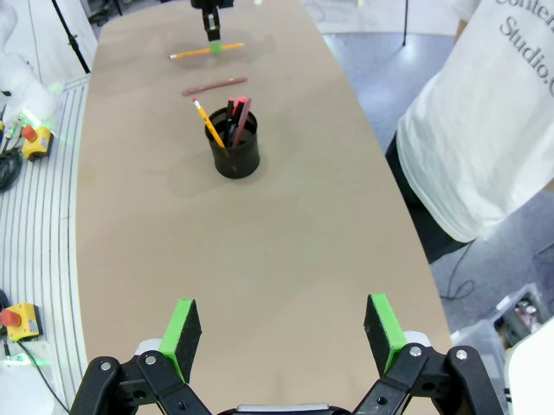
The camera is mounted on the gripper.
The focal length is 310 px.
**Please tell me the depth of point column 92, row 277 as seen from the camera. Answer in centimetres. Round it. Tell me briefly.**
Maybe 48 centimeters.

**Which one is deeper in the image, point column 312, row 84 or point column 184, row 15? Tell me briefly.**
It would be point column 184, row 15.

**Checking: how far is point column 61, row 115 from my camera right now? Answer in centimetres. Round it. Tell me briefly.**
It's roughly 78 centimeters from the lens.

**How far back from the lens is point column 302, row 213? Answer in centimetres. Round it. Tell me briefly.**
Depth: 53 centimeters.

